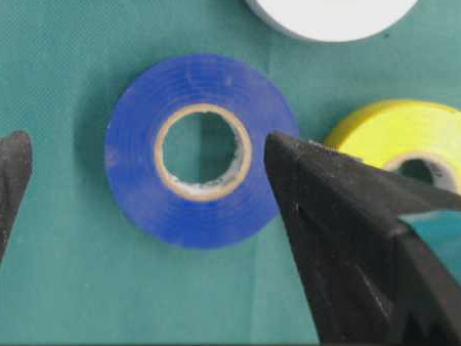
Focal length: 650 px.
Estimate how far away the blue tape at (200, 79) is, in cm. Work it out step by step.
Real size ≈ 7.3 cm
Opposite edges: (174, 243), (221, 56)
Size in pixels = sqrt((221 - 174)^2 + (243 - 56)^2) = 193 px
Depth = focal length * real size / size in pixels = 650 * 7.3 / 193 = 24.6 cm
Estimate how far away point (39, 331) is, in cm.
26.9
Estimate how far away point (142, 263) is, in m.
0.268
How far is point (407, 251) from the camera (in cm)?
9.5
